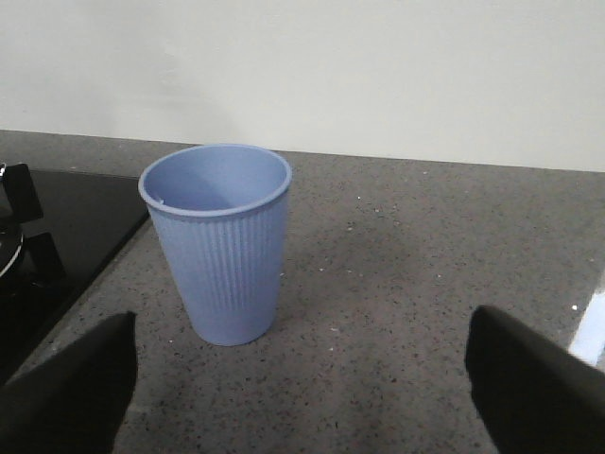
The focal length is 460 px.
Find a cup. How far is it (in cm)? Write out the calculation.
Location: (215, 199)
Opposite edges: (201, 146), (271, 323)
Size in pixels = sqrt((271 - 201)^2 + (323 - 146)^2) = 190 px
True size: about 12.0 cm
Depth = focal length * true size / size in pixels = 460 * 12.0 / 190 = 29.1 cm
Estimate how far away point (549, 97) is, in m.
0.465
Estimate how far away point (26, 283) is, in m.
0.335
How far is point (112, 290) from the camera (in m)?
0.334
